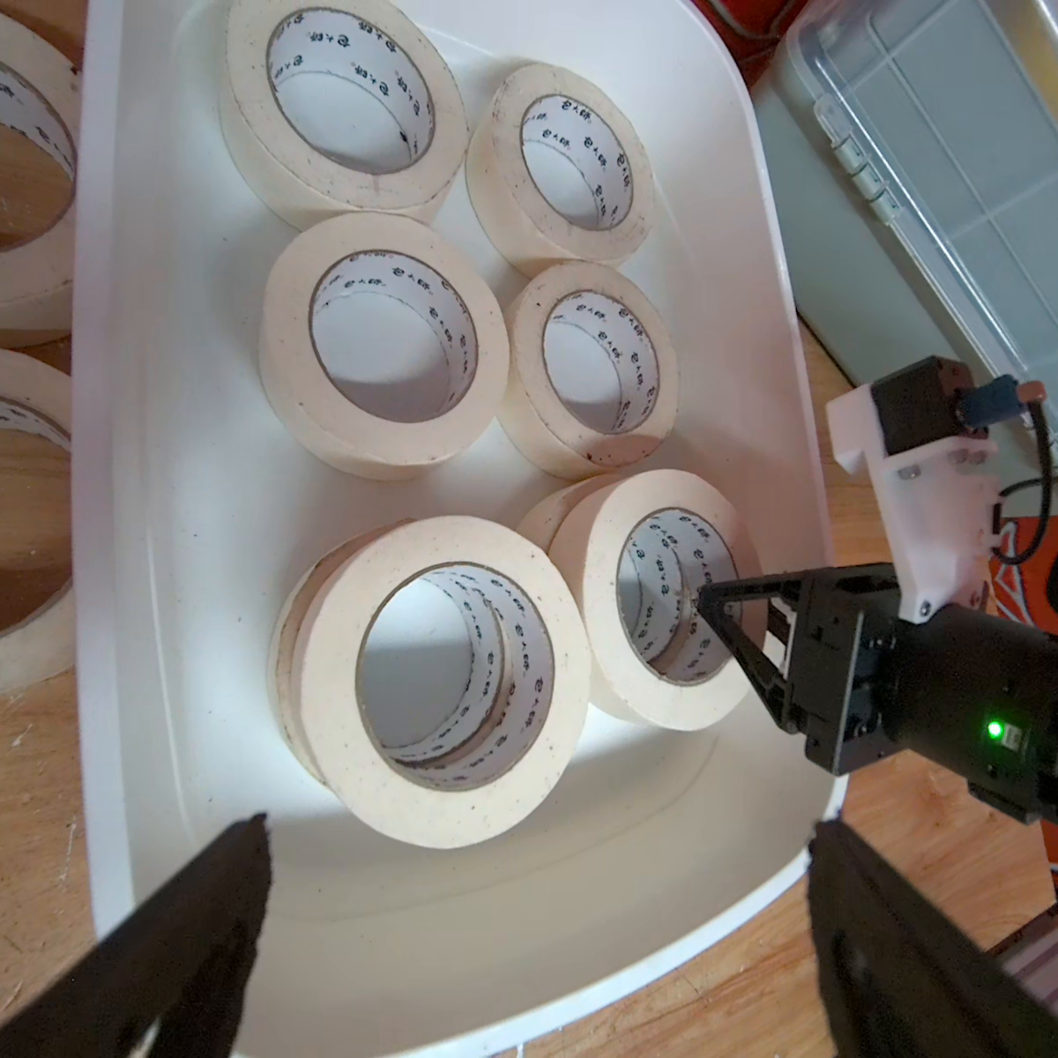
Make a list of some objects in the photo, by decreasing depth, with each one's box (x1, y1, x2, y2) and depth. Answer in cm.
- beige masking tape roll: [499, 261, 679, 479]; 35.9 cm
- beige masking tape roll: [466, 64, 655, 276]; 35.3 cm
- beige masking tape roll: [550, 470, 761, 730]; 32.9 cm
- beige masking tape roll: [516, 475, 619, 551]; 30.6 cm
- beige masking tape roll: [219, 0, 468, 229]; 30.5 cm
- beige masking tape roll: [259, 213, 509, 480]; 28.7 cm
- white plastic tray: [73, 0, 843, 1058]; 25.4 cm
- beige masking tape roll: [286, 516, 591, 848]; 24.5 cm
- beige masking tape roll: [267, 523, 405, 784]; 22.9 cm

